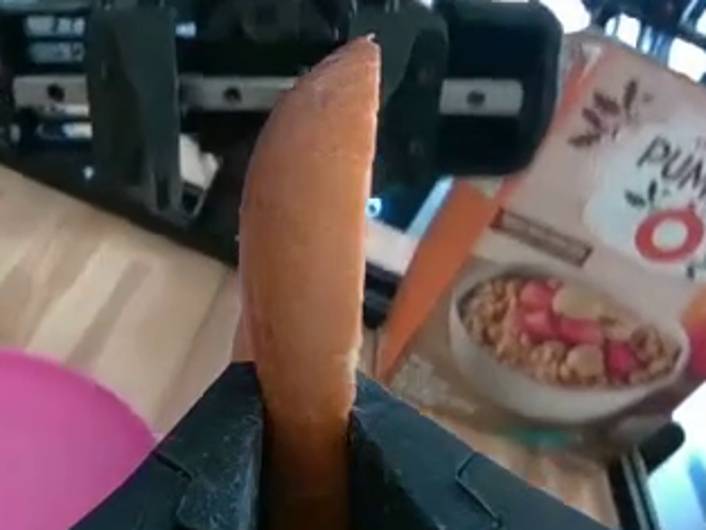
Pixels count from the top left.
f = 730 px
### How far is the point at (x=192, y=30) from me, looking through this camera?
about 24.1 cm

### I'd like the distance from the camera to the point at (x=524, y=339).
about 54.7 cm

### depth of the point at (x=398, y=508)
about 7.4 cm

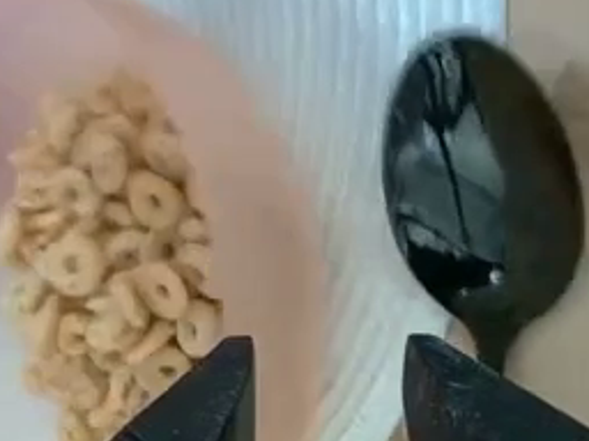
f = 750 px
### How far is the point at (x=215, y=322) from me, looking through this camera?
about 18.9 cm

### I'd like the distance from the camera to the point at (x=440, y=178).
about 15.2 cm

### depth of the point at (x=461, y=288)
about 15.4 cm

